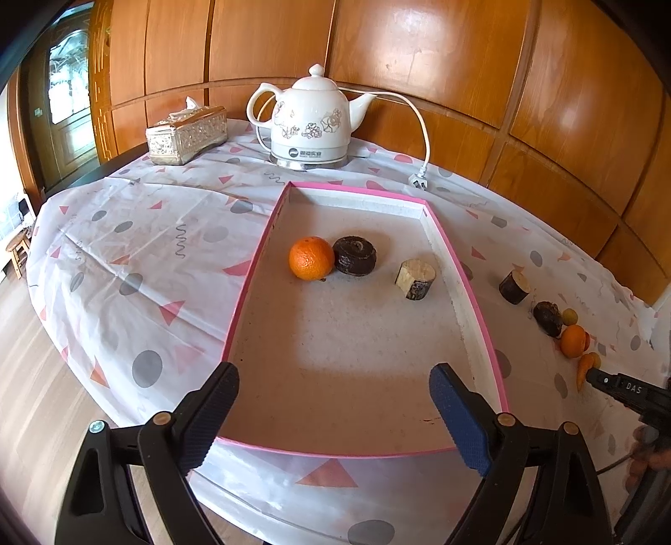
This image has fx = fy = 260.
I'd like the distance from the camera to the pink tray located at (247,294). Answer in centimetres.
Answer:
~18.1cm
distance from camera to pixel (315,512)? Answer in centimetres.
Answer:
~11.2cm
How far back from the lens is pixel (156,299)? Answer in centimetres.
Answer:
~19.3cm
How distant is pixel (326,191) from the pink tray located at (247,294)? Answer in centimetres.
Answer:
~19.3cm
